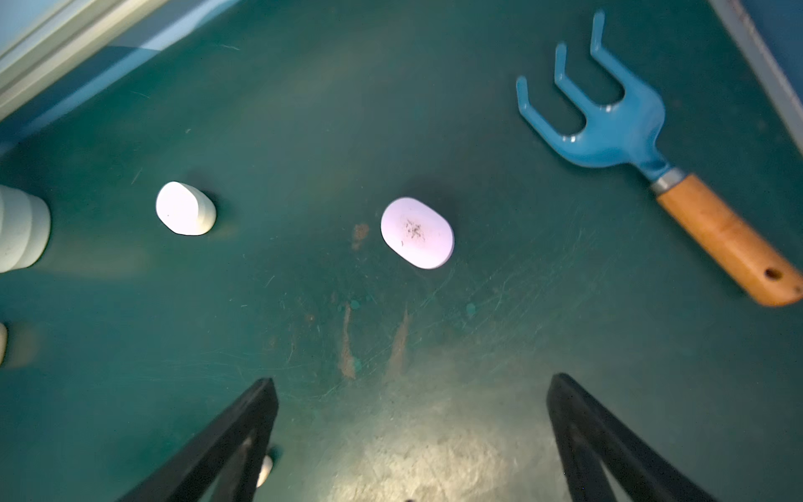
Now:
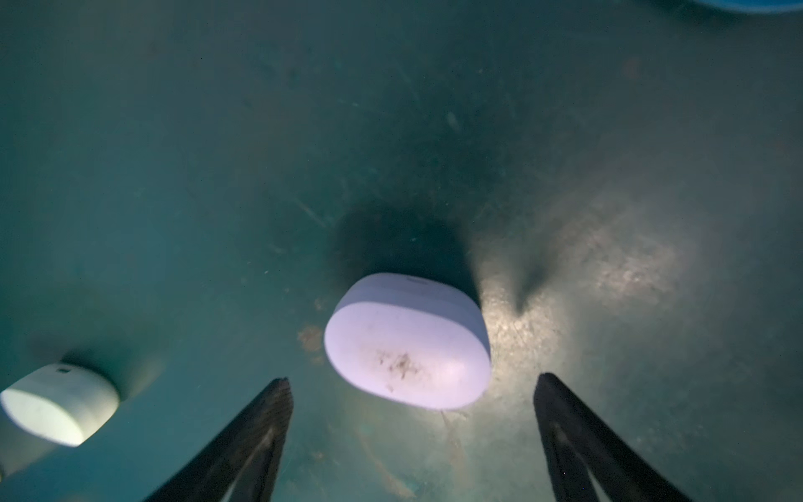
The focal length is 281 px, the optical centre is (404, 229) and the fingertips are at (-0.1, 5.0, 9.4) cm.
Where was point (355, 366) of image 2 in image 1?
[392, 225]
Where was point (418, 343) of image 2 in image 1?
[427, 222]
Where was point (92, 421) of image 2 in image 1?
[201, 222]
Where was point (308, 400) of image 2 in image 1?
[333, 269]
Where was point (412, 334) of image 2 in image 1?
[426, 217]
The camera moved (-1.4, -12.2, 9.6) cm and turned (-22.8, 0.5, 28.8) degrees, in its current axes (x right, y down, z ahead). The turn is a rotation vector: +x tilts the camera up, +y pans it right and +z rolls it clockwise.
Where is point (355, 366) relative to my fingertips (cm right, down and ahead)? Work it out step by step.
Match in image 1: (392, 225)
Lens distortion: small
With the camera's turn undone = (392, 225) rotated by (22.8, -0.5, -28.8) degrees = (359, 119)
Disparity in y = 119 - 366 = -247 px
Pixels from centre = 119 - 229 = -110 px
Depth = (focal length * move down - pixels from centre * move ahead) / disparity = (281 * (-12.2) - (-110) * 9.6) / (-247) = (-3428.2 - (-1056)) / (-247) = -2372.2 / (-247) = 9.6 cm
Right of the camera ~ -1.7 cm
Down from the camera ~ 4.4 cm
Offset = (right, down, depth) - fingertips = (-1.7, 4.4, 9.6) - (-0.1, 5.0, 9.4) = (-1.6, -0.6, 0.2) cm
Between the fingers? yes
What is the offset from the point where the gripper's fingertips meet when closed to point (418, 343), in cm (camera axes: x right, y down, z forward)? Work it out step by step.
Match in image 1: (427, 222)
Lens distortion: small
With the camera's turn undone = (427, 222) rotated by (22.8, -0.5, -28.8) degrees = (390, 97)
Disparity in y = 97 - 343 = -246 px
Pixels from centre = 97 - 229 = -132 px
Depth = (focal length * move down - pixels from centre * move ahead) / disparity = (281 * (-12.2) - (-132) * 9.6) / (-246) = (-3428.2 - (-1267.2)) / (-246) = -2161 / (-246) = 8.8 cm
Right of the camera ~ 0.4 cm
Down from the camera ~ 3.3 cm
Offset = (right, down, depth) - fingertips = (0.4, 3.3, 8.8) - (-0.1, 5.0, 9.4) = (0.5, -1.7, -0.6) cm
Between the fingers? no
